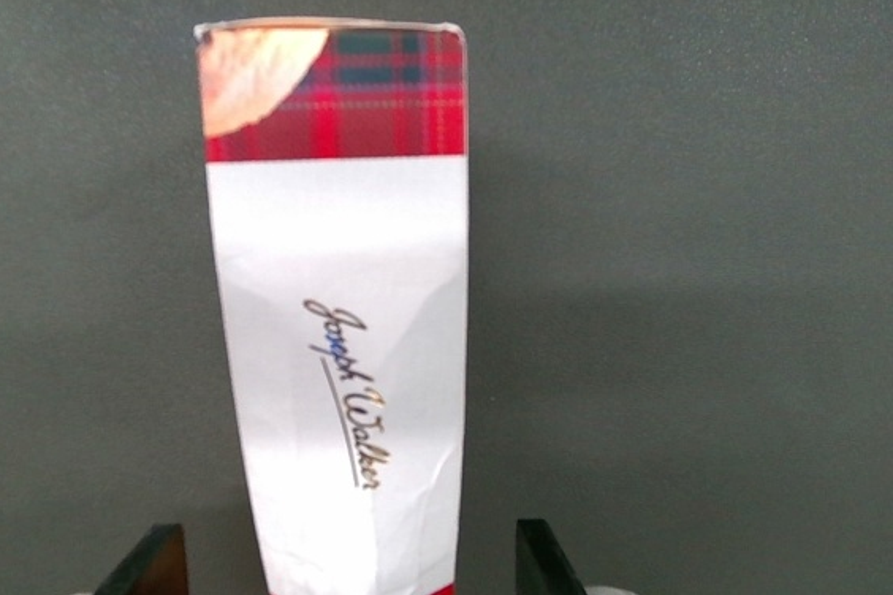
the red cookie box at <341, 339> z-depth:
9.0 cm
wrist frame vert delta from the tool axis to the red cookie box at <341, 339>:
Up: 6.3 cm
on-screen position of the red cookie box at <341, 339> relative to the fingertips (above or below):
Above
